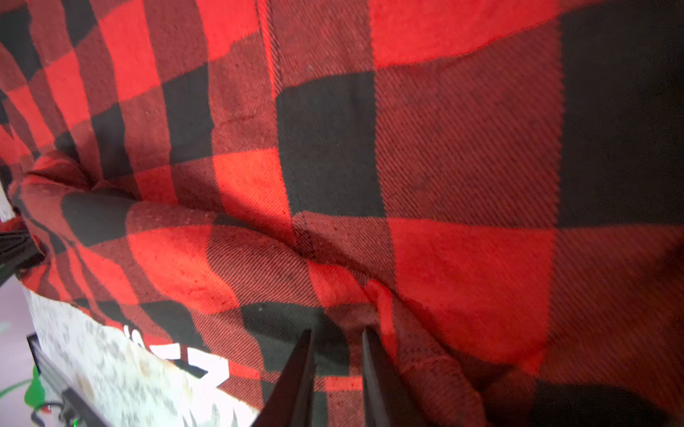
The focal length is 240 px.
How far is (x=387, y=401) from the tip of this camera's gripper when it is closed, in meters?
0.036

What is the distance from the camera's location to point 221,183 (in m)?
0.112

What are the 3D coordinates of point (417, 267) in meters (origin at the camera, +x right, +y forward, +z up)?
(0.030, 0.090, -0.021)

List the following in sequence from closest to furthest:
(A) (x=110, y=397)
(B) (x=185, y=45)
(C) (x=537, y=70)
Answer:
(C) (x=537, y=70)
(B) (x=185, y=45)
(A) (x=110, y=397)

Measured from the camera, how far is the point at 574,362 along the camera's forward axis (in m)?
0.075

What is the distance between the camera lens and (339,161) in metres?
0.087

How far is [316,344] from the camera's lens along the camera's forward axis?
10.4 cm

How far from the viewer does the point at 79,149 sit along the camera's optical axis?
0.576 ft

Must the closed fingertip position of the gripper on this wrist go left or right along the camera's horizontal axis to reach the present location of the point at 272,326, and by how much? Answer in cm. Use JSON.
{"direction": "left", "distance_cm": 2.8}

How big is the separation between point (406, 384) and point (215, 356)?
105 mm

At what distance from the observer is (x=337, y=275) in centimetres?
9.9

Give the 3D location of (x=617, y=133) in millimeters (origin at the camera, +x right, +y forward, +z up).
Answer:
(67, 57, 17)

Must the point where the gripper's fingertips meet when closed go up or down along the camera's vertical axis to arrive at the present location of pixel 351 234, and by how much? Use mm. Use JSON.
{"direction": "up", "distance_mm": 41}

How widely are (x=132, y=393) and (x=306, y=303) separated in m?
0.301

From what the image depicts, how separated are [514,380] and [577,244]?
0.052 meters

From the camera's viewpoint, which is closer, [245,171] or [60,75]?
[245,171]

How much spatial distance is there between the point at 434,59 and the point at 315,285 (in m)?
0.084

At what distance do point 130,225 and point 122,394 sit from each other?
0.963 ft

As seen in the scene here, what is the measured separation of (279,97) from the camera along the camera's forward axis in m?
0.091

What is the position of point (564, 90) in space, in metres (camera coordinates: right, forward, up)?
(0.057, 0.060, 0.028)

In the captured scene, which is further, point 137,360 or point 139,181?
point 137,360

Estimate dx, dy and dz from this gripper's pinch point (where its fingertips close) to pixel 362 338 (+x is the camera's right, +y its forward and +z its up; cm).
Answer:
(1.1, 0.6, -0.1)

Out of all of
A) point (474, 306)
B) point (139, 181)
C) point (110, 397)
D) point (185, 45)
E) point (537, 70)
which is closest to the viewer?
point (537, 70)

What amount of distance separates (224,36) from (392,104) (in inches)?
2.89

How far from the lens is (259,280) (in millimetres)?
100

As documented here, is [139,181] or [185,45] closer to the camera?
[185,45]

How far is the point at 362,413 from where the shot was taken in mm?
101
